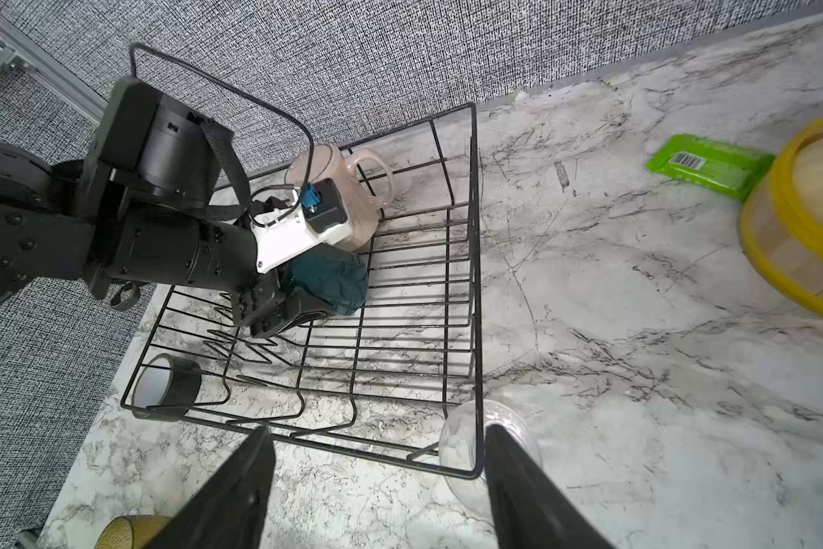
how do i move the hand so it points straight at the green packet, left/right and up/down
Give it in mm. right by 335 mm, then up by 36 mm
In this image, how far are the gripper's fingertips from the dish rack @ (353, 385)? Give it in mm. around 280 mm
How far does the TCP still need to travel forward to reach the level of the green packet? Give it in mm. around 252 mm
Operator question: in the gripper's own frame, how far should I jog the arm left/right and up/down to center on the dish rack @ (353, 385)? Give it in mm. left by 31 mm, then down by 187 mm
